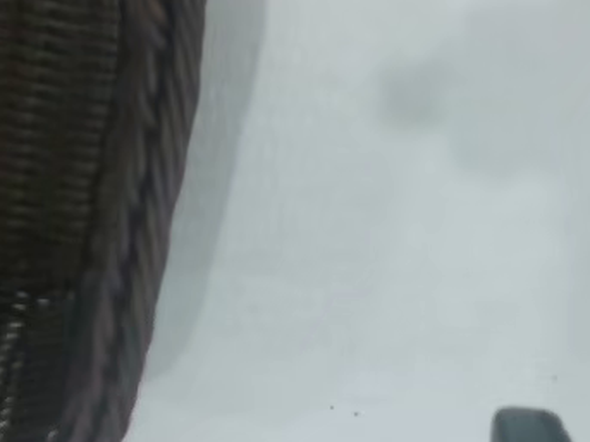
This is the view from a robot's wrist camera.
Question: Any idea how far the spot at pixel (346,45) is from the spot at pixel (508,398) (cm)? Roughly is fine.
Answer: 15cm

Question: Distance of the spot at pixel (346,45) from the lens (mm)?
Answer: 367mm

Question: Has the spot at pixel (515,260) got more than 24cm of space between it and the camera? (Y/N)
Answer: Y

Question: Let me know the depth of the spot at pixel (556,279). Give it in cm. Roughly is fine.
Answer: 39cm

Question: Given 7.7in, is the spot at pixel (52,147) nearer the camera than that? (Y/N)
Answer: N

